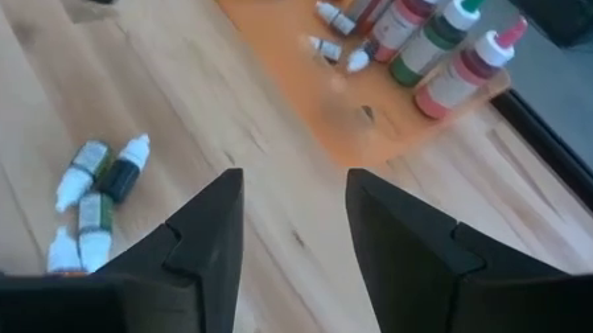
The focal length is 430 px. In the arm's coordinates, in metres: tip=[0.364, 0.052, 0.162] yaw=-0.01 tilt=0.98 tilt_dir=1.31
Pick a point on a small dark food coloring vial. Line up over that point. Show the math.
Small dark food coloring vial: at (116, 183)
Going straight down, the gripper lands at: (167, 299)
Error right in the image ≈ -0.041 m
Error up in the image ≈ 0.063 m
Image right, in the arm's axes = (cos(yaw), sin(yaw)) = (cos(-0.01), sin(-0.01)) = (1.000, -0.010)
Image up, in the arm's axes = (-sin(yaw), cos(yaw)) = (0.010, 1.000)
Move = error right × image right + error up × image up = -0.041 × (1.000, -0.010) + 0.063 × (0.010, 1.000) = (-0.040, 0.063) m
Goal = tip + move = (0.364, 0.052) + (-0.040, 0.063) = (0.324, 0.115) m
Distance to move = √((-0.040)² + 0.063²) = 0.075 m
Lined up before moving (within 0.02 m)? 0.075 ≥ 0.02, so no
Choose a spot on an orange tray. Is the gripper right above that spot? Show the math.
Orange tray: at (366, 122)
Going straight down, the gripper lands at: (167, 299)
Error right in the image ≈ 0.147 m
Error up in the image ≈ 0.141 m
Image right, in the arm's axes = (cos(yaw), sin(yaw)) = (cos(-0.01), sin(-0.01)) = (1.000, -0.010)
Image up, in the arm's axes = (-sin(yaw), cos(yaw)) = (0.010, 1.000)
Move = error right × image right + error up × image up = 0.147 × (1.000, -0.010) + 0.141 × (0.010, 1.000) = (0.148, 0.140) m
Goal = tip + move = (0.364, 0.052) + (0.148, 0.140) = (0.512, 0.192) m
Distance to move = √(0.148² + 0.140²) = 0.204 m
Lined up (within 0.02 m)? 0.204 ≥ 0.02, so no
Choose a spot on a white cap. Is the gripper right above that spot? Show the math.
White cap: at (135, 153)
Going straight down, the gripper lands at: (167, 299)
Error right in the image ≈ -0.032 m
Error up in the image ≈ 0.085 m
Image right, in the arm's axes = (cos(yaw), sin(yaw)) = (cos(-0.01), sin(-0.01)) = (1.000, -0.010)
Image up, in the arm's axes = (-sin(yaw), cos(yaw)) = (0.010, 1.000)
Move = error right × image right + error up × image up = -0.032 × (1.000, -0.010) + 0.085 × (0.010, 1.000) = (-0.031, 0.085) m
Goal = tip + move = (0.364, 0.052) + (-0.031, 0.085) = (0.333, 0.137) m
Distance to move = √((-0.031)² + 0.085²) = 0.090 m
Lined up (within 0.02 m)? 0.090 ≥ 0.02, so no
